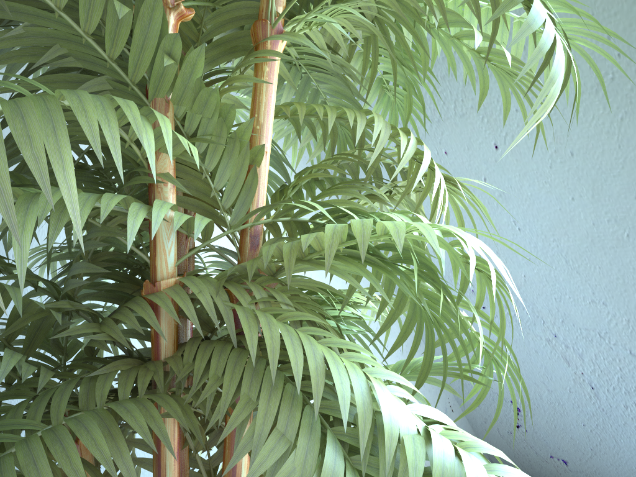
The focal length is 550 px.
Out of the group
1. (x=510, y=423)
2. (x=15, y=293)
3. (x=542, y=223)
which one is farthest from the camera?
(x=510, y=423)

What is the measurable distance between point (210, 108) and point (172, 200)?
0.29 feet

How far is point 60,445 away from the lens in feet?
1.17

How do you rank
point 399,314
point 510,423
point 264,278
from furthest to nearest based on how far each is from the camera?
point 510,423 → point 399,314 → point 264,278

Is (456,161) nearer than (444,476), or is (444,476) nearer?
(444,476)

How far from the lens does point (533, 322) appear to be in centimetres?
170

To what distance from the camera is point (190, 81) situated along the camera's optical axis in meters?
0.47

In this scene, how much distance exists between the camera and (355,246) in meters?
0.61

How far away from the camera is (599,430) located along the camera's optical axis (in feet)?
5.90

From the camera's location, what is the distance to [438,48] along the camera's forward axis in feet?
2.43

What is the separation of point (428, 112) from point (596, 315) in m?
0.72

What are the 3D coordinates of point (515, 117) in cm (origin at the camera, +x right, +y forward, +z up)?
(47, 130, 29)

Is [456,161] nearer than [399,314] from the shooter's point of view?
No

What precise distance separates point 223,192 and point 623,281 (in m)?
1.17

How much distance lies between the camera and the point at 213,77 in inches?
68.1

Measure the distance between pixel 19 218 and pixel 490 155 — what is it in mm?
1261

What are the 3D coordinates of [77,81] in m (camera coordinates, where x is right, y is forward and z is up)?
(-0.21, 0.48, 0.14)

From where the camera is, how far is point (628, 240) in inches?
51.1

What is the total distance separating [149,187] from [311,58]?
307 millimetres

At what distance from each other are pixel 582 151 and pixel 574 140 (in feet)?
0.10

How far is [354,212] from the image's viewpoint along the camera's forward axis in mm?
528

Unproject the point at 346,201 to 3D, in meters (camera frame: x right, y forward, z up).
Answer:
(0.03, 0.64, 0.04)

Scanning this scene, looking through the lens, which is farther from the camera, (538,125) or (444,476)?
(538,125)
